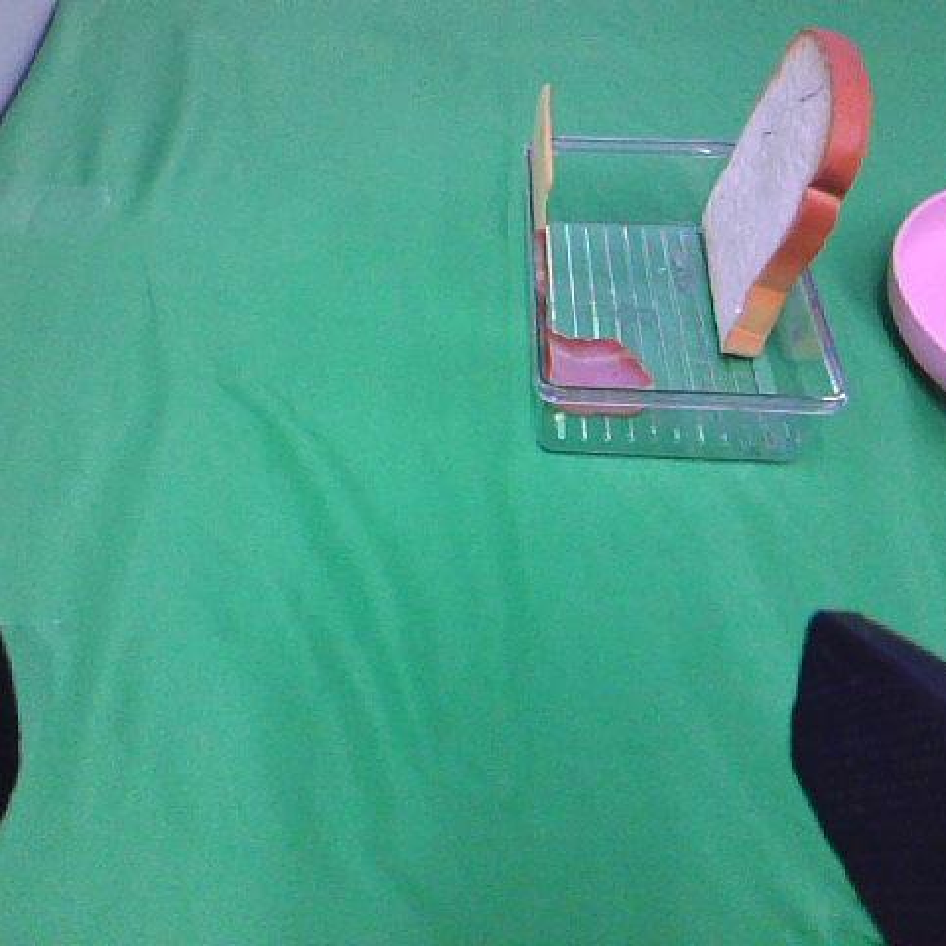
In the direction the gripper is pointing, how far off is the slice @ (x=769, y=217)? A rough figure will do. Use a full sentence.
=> Counting only the direction the gripper points, the slice @ (x=769, y=217) is ahead of the jaw tips by 14in.
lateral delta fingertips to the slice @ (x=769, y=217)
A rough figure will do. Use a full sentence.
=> The TCP must translate sideways to align with the slice @ (x=769, y=217), by 7in right.
